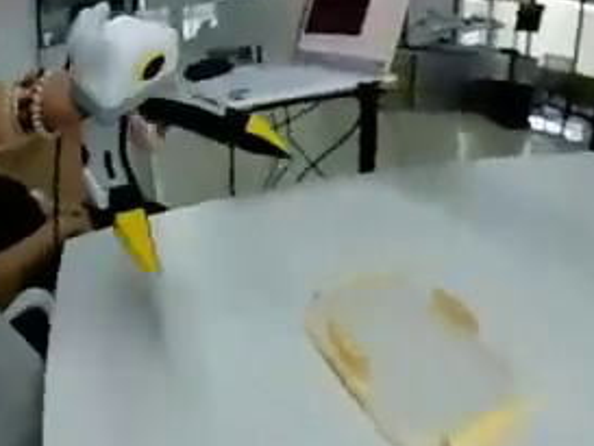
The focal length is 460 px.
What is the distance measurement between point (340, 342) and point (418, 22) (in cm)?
589.1

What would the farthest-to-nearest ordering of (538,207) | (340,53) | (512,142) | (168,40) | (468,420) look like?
(512,142) → (340,53) → (538,207) → (168,40) → (468,420)

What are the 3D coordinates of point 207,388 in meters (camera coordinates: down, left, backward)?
(0.114, 0.067, -0.310)

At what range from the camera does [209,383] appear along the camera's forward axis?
315mm

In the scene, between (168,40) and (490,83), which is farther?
(490,83)

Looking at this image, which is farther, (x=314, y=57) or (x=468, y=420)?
(x=314, y=57)

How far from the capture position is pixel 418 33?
211.94 inches

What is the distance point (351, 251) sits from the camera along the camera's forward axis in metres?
0.48

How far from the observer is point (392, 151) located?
136.97 inches

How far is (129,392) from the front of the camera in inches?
12.20

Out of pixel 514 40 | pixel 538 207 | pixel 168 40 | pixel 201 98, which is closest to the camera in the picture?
pixel 168 40

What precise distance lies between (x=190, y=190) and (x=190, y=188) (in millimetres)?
11

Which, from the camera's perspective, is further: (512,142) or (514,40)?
(514,40)

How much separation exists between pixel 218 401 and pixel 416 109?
16.415 ft

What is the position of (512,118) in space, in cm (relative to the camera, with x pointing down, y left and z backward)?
(-118.9, -219.5, -442.7)

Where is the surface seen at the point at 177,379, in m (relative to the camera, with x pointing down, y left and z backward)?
(0.111, 0.092, -0.320)

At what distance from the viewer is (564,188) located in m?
0.68

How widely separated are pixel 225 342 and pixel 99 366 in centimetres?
10.9

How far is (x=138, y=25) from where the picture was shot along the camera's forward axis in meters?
0.31

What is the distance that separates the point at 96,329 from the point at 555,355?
1.294 feet

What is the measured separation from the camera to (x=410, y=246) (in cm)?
48.7

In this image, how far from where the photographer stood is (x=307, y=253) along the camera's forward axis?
19.05 inches

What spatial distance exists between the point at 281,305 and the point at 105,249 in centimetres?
26.4
